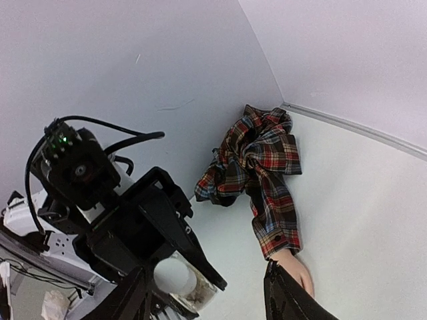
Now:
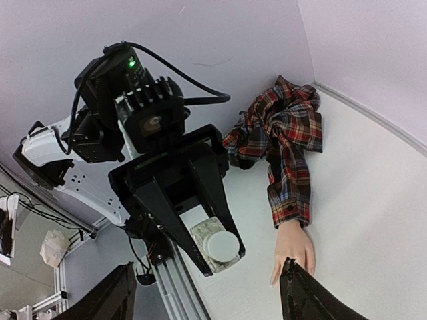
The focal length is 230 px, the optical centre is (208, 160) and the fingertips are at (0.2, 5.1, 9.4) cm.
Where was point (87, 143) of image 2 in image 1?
[60, 220]
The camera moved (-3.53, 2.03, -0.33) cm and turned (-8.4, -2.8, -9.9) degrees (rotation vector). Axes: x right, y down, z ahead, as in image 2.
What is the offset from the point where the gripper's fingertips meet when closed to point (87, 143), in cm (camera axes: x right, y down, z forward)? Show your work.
Match in image 1: (60, 220)
Lens distortion: too large to triangulate
Depth ≈ 24.8 cm
Right of the camera ≈ -14.4 cm
Down from the camera ≈ -2.0 cm
From the fingertips = (right, down, depth) − fingertips = (-14.4, -2.0, 24.8) − (0.2, 5.1, 9.4) = (-14.6, -7.1, 15.4) cm
Between the fingers? no
